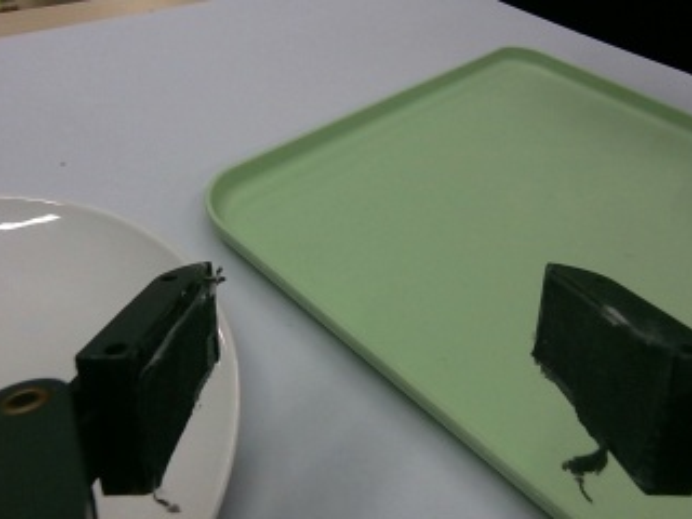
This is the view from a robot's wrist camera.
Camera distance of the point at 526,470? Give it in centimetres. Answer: 17.4 centimeters
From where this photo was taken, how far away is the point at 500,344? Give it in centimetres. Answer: 21.4 centimeters
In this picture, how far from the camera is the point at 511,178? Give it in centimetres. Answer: 31.5 centimeters
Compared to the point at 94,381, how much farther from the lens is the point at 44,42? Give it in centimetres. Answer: 26.0 centimeters
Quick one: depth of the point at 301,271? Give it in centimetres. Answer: 22.1 centimeters
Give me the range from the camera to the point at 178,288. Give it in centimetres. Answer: 8.5 centimeters
